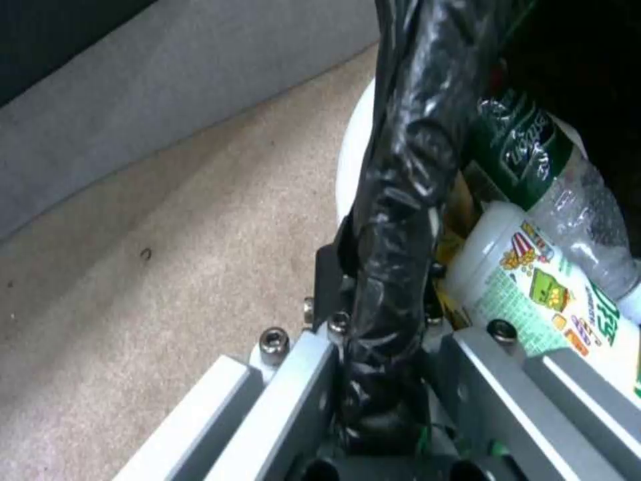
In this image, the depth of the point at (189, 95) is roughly 17.8 inches.
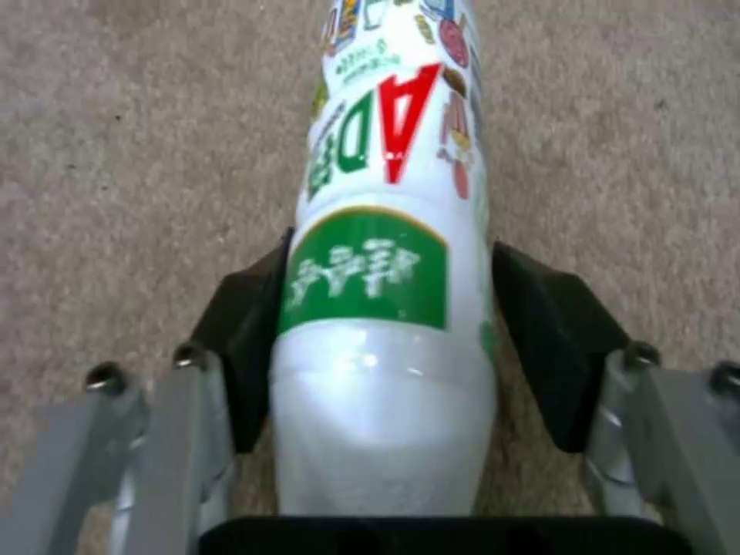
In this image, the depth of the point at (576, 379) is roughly 3.4 inches.
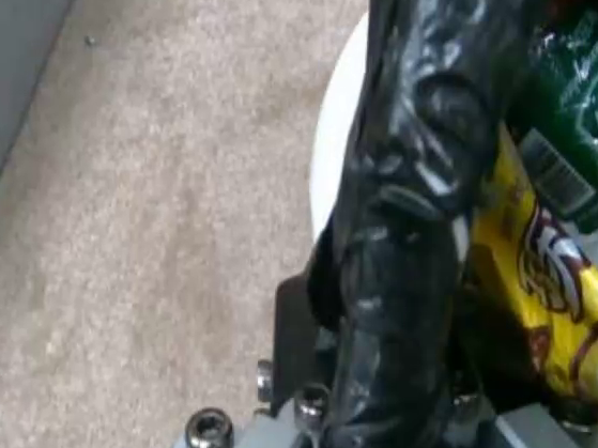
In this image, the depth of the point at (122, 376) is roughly 15.0 inches.
